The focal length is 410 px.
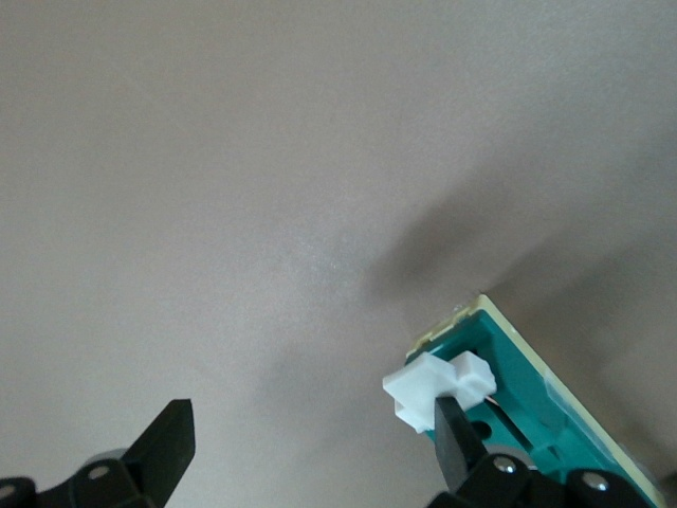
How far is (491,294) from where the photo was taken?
18.2cm

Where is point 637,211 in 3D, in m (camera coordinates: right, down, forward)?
(0.112, -0.017, 0.153)

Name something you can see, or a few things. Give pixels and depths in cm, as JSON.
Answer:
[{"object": "lever", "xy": [434, 391], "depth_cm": 15.4}]

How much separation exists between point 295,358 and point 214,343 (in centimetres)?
5.6

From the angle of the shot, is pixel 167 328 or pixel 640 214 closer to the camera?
pixel 640 214

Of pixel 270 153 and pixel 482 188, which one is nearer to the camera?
pixel 482 188

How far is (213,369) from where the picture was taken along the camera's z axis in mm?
259

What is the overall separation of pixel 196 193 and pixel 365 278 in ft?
0.346

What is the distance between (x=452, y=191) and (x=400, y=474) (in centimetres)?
16.1

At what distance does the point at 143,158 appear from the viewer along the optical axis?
0.762ft

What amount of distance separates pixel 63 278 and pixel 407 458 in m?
0.260

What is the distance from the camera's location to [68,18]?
225mm

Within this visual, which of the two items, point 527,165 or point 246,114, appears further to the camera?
point 246,114

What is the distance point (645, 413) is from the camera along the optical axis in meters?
0.173

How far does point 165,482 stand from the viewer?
125mm

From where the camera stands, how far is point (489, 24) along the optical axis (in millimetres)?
154

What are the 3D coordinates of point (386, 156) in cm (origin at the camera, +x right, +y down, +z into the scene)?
(2.0, -4.4, 18.2)

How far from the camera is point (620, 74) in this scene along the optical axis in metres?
0.144
